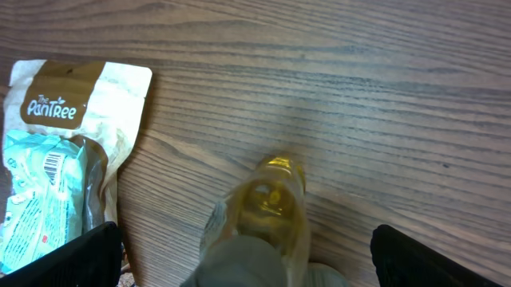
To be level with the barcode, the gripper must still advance 4 inches.
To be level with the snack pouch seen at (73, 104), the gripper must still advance 5 inches.
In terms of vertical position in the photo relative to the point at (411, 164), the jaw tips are further down.
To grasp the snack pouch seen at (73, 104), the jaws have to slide left.
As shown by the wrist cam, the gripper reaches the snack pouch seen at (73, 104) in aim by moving up.
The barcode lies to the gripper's left.
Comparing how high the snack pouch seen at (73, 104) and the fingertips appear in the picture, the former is higher.
